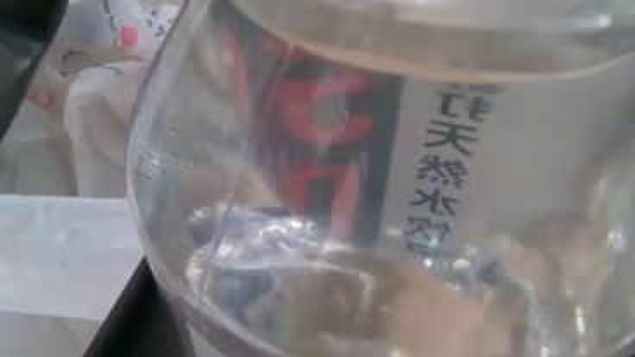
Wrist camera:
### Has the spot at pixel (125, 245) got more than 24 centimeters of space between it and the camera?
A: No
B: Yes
A

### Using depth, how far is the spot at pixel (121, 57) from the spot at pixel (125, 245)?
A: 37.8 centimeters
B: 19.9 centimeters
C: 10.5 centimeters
B

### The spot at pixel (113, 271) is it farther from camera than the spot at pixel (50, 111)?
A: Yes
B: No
B

